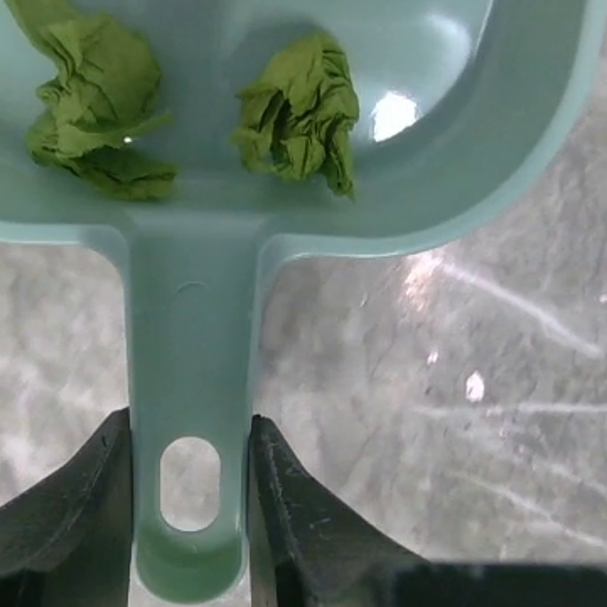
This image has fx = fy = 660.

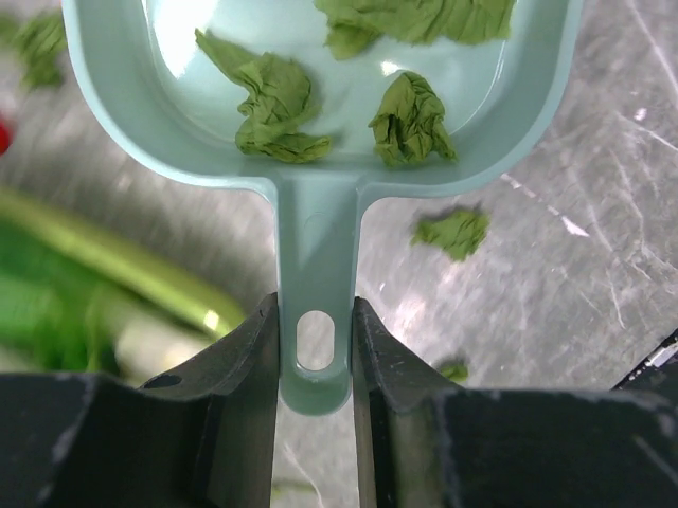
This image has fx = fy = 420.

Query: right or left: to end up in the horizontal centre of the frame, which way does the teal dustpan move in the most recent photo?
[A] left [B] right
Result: [B] right
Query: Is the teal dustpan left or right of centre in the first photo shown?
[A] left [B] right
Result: [B] right
